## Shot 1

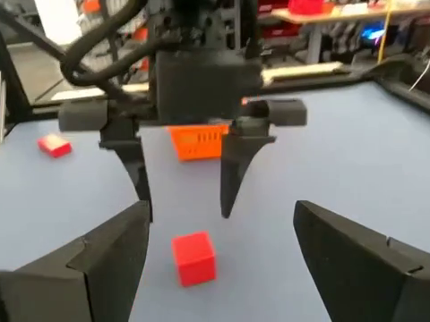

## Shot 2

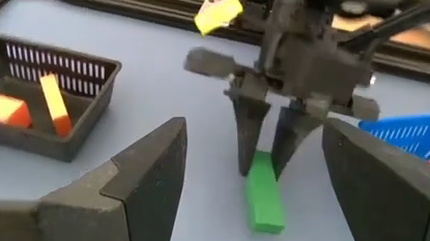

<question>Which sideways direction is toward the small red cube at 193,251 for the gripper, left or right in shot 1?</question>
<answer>Left</answer>
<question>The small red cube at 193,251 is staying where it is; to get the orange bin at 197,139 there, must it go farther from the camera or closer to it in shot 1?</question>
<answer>Closer</answer>
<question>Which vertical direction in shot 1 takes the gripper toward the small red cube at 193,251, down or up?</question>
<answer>Down</answer>
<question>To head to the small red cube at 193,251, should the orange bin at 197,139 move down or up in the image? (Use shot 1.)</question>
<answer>Down</answer>
